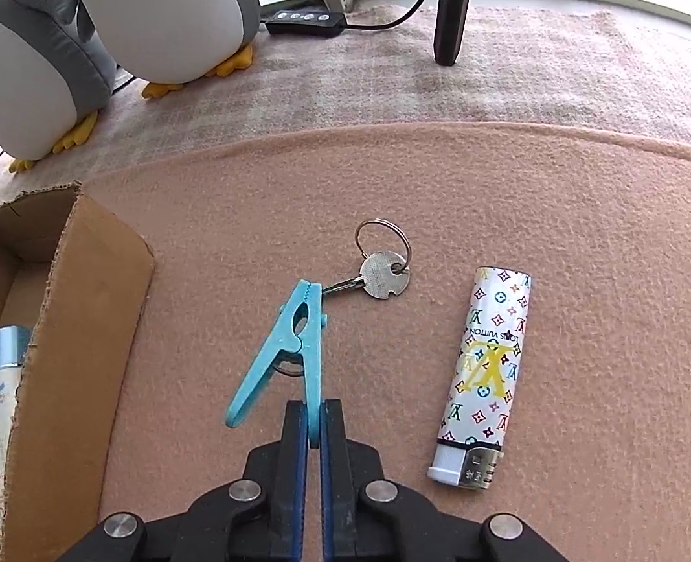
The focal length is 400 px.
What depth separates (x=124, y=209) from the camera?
0.229 meters

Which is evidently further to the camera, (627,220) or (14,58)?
(14,58)

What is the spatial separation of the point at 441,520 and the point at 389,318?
0.097 m

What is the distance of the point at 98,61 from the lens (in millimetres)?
269

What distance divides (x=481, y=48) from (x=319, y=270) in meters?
0.185

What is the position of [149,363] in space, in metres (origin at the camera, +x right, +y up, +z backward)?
(-0.095, -0.040, -0.176)

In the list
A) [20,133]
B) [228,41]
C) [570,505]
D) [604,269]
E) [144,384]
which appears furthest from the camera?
[20,133]

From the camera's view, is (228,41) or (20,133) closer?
(228,41)

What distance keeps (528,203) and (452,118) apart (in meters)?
0.067

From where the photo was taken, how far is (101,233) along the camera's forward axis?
0.509 ft

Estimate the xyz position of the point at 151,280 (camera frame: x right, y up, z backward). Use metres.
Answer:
(-0.104, 0.001, -0.197)

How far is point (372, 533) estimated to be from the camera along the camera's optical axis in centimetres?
6.7

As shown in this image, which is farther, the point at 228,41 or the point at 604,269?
the point at 228,41

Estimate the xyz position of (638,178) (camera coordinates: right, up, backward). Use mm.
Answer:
(148, 53, -156)

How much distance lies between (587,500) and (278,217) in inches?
7.25

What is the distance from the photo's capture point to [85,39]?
242 mm

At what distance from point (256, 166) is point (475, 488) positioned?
188 mm

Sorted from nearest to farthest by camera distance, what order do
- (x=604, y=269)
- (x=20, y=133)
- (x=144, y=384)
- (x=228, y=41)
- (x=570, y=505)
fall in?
(x=570, y=505) → (x=604, y=269) → (x=144, y=384) → (x=228, y=41) → (x=20, y=133)

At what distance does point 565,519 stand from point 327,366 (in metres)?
0.112

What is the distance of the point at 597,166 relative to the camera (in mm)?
164

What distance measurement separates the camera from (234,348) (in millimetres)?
168

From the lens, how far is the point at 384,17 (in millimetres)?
250

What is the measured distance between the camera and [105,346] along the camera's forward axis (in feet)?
0.524
